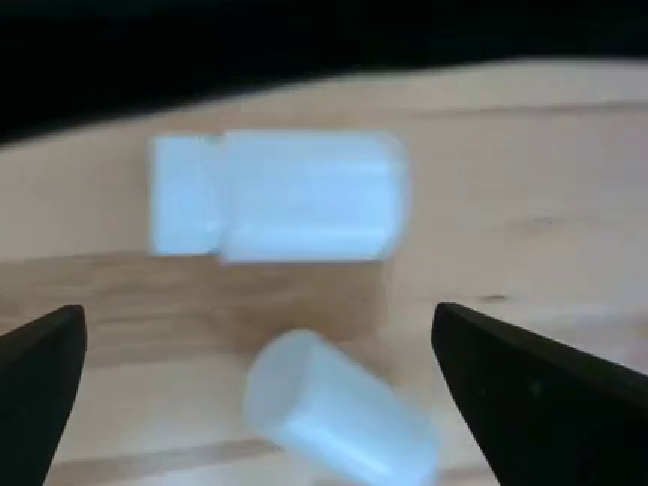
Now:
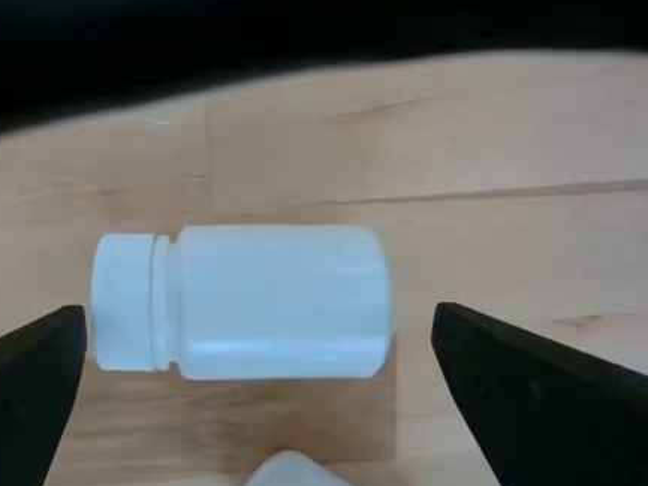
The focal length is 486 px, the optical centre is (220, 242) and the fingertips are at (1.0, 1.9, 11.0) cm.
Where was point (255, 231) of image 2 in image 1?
[287, 135]
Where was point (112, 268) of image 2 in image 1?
[168, 165]
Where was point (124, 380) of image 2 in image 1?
[155, 271]
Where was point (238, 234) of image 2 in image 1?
[274, 137]
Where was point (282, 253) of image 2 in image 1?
[311, 154]
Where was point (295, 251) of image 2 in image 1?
[323, 153]
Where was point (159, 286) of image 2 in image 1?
[208, 179]
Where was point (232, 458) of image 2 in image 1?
[242, 339]
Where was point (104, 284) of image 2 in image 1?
[161, 179]
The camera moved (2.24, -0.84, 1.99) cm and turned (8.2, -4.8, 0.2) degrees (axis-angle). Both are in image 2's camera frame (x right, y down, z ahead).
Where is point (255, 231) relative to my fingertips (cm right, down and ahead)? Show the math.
Same point in image 1: (287, 135)
Lens distortion: small
Without the rotation = (287, 135) rotated by (-8.2, 4.8, -0.2) degrees = (327, 205)
Parallax in x = 327 - 255 = 72 px
Pixels from centre = 327 - 220 = 107 px
Depth = (focal length * move right - pixels from centre * move ahead) / parallax = (486 * 2.24 - 107 * 1.99) / 72 = (1088.64 - 212.93) / 72 = 875.71 / 72 = 12.2 cm
Right of the camera = (x - centre x) * depth / focal length = (255 - 220) * 12.2 / 486 = 0.9 cm
Down from the camera = (y - centre y) * depth / focal length = (231 - 242) * 12.2 / 486 = -0.3 cm
From the fingertips = (right, down, depth) - fingertips = (0.9, -0.3, 12.2) - (1.0, 1.9, 11.0) = (-0.1, -2.2, 1.2) cm
Between the fingers? no
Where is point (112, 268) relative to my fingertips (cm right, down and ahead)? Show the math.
Same point in image 1: (168, 165)
Lens distortion: small
Without the rotation = (168, 165) rotated by (-8.2, 4.8, -0.2) degrees = (209, 236)
Parallax in x = 209 - 112 = 97 px
Pixels from centre = 209 - 220 = -11 px
Depth = (focal length * move right - pixels from centre * move ahead) / parallax = (486 * 2.24 - (-11) * 1.99) / 97 = (1088.64 - (-21.89)) / 97 = 1110.53 / 97 = 11.4 cm
Right of the camera = (x - centre x) * depth / focal length = (112 - 220) * 11.4 / 486 = -2.5 cm
Down from the camera = (y - centre y) * depth / focal length = (268 - 242) * 11.4 / 486 = 0.6 cm
From the fingertips = (right, down, depth) - fingertips = (-2.5, 0.6, 11.4) - (1.0, 1.9, 11.0) = (-3.5, -1.3, 0.4) cm
Between the fingers? maybe
